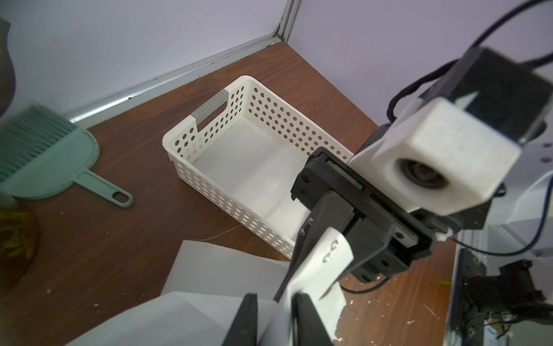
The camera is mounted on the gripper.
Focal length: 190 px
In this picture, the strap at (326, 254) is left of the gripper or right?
right
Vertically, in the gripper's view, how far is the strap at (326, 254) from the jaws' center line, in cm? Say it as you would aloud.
two centimetres up
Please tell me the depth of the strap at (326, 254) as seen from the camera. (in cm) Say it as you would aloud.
nine centimetres
